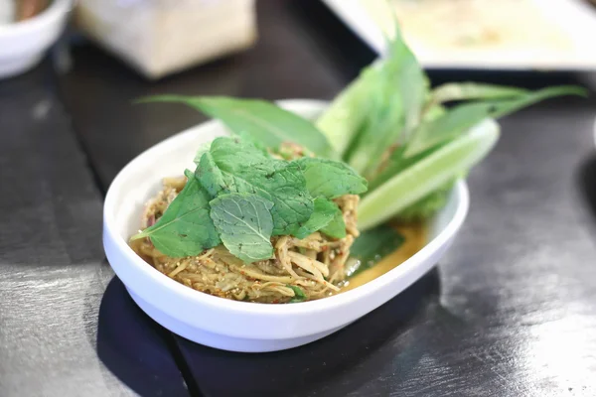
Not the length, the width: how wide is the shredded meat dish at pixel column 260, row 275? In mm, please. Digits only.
93
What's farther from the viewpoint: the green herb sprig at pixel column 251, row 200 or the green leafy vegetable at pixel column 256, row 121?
green leafy vegetable
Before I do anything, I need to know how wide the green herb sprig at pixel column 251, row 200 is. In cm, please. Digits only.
5.3
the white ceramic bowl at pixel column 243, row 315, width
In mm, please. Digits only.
109
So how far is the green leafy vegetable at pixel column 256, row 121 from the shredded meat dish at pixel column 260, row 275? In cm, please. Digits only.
11.5
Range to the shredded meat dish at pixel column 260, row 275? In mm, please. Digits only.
444
